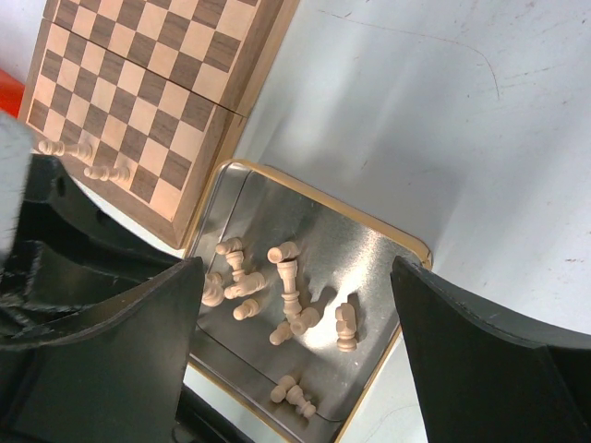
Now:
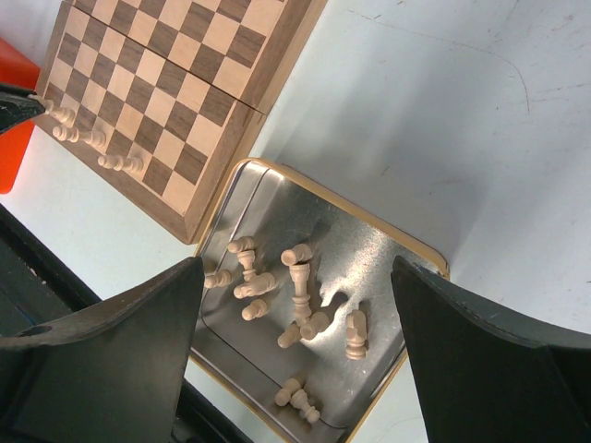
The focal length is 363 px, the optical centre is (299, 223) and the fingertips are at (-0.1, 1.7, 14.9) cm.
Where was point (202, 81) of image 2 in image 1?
[182, 88]
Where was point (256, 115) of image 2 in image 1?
[236, 118]
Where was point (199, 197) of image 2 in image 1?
[186, 201]
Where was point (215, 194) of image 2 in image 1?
[201, 197]
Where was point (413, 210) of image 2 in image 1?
[394, 202]
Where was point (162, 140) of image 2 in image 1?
[147, 148]
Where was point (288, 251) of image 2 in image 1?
[274, 249]
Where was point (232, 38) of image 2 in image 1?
[208, 44]
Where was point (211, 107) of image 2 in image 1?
[192, 113]
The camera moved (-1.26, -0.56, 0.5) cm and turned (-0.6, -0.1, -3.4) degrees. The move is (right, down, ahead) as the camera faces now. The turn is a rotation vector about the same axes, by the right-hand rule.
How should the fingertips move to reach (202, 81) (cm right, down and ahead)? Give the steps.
Match in image 1: (182, 88)
Lens distortion: small, but there's too little parallax to triangulate reliably
Depth by eye ≈ 33.0 cm
Right of the camera = (x - centre x) · depth / focal length = (202 - 299) · 33.0 / 363 = -8.8 cm
Down from the camera = (y - centre y) · depth / focal length = (81 - 223) · 33.0 / 363 = -12.9 cm
From the fingertips = (right, down, depth) - fingertips = (-8.8, -12.9, 33.0) - (-0.1, 1.7, 14.9) = (-8.7, -14.6, 18.1) cm
Would closing now pinch that exact spot? no
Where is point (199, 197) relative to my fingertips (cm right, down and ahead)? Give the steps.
Match in image 1: (186, 201)
Lens distortion: small, but there's too little parallax to triangulate reliably
Depth by eye ≈ 33.7 cm
Right of the camera = (x - centre x) · depth / focal length = (199 - 299) · 33.7 / 363 = -9.3 cm
Down from the camera = (y - centre y) · depth / focal length = (197 - 223) · 33.7 / 363 = -2.4 cm
From the fingertips = (right, down, depth) - fingertips = (-9.3, -2.4, 33.7) - (-0.1, 1.7, 14.9) = (-9.2, -4.1, 18.8) cm
Would closing now pinch that exact spot? no
